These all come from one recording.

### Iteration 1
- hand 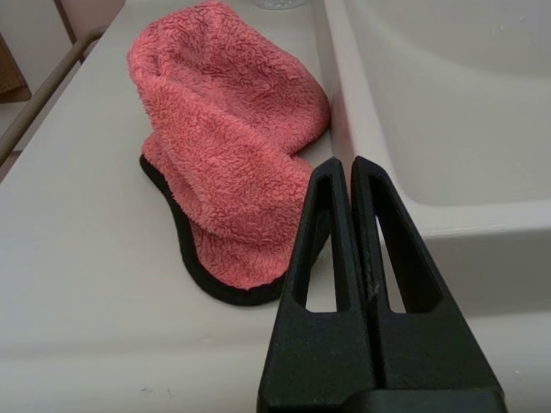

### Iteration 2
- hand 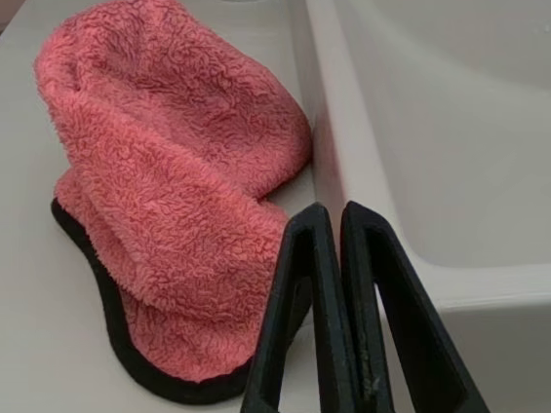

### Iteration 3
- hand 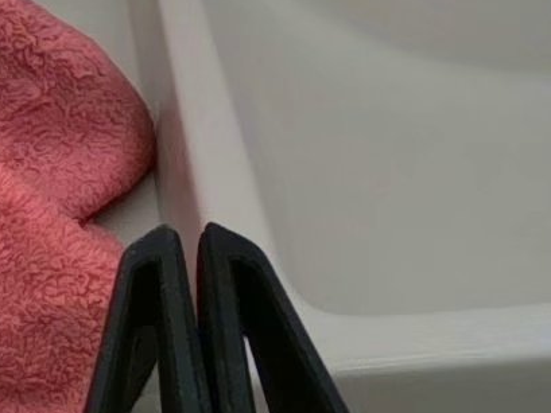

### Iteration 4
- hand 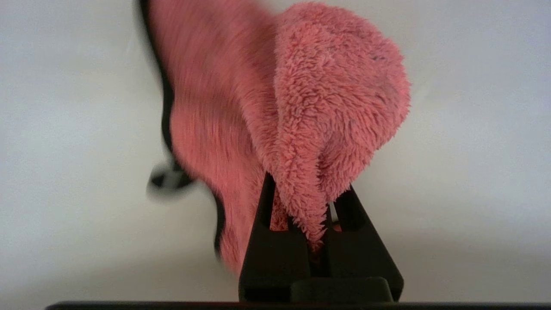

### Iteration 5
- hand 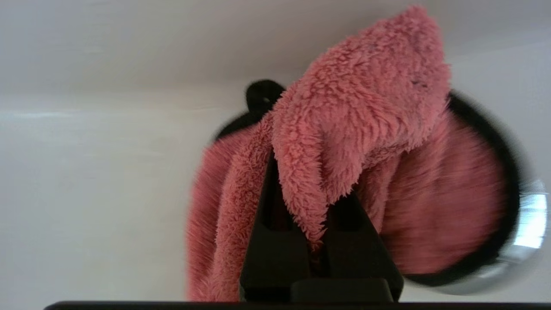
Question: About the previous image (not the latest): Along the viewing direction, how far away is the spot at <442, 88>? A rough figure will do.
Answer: The spot at <442, 88> appears at a camera distance of 20 cm.

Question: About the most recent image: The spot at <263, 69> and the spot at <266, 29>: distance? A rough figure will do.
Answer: Measured in 3D, the distance from the spot at <263, 69> to the spot at <266, 29> is 2 cm.

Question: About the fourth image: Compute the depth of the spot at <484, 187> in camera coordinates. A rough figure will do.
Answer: Along the camera's viewing axis, the spot at <484, 187> is 19 cm out.

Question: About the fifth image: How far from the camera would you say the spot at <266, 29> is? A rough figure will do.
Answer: The spot at <266, 29> has a depth from the camera of 14 cm.

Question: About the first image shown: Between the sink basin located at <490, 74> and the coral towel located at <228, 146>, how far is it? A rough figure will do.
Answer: A string stretched from the coral towel located at <228, 146> to the sink basin located at <490, 74> would measure 36 cm.

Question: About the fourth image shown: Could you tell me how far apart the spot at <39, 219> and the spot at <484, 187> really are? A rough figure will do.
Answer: Measured in 3D, the distance from the spot at <39, 219> to the spot at <484, 187> is 32 cm.

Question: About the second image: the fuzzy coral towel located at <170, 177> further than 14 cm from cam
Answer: yes

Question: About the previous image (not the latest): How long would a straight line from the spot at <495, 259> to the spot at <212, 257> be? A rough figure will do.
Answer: The Euclidean distance from the spot at <495, 259> to the spot at <212, 257> measures 20 cm.

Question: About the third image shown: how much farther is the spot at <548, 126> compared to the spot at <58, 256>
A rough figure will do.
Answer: Along the optical axis, the spot at <548, 126> is offset behind the spot at <58, 256> by 27 cm.

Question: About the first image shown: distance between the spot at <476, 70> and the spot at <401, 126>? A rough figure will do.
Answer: The spot at <401, 126> lies at a distance from the spot at <476, 70> of about 14 cm.

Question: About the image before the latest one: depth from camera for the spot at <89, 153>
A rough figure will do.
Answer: The spot at <89, 153> lies at roughly 21 cm from the camera.

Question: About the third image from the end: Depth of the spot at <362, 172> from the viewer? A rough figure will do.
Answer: The spot at <362, 172> sits 40 cm from the camera.

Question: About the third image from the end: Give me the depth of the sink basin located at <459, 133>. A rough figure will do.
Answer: The distance from the camera to the sink basin located at <459, 133> comes out to 45 cm.

